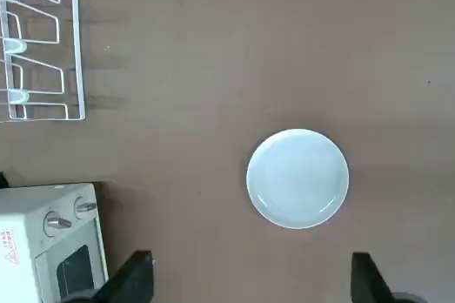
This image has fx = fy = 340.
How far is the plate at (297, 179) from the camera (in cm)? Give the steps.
Physical size: about 18.4 cm
Opposite edges: (246, 178), (348, 178)
Size in the image = 348 - 246 = 102 px
Distance = focal length * physical size / size in the image = 340 * 18.4 / 102 = 61.3 cm
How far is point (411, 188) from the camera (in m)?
0.626
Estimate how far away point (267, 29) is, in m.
0.592
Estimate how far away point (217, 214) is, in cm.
64.2
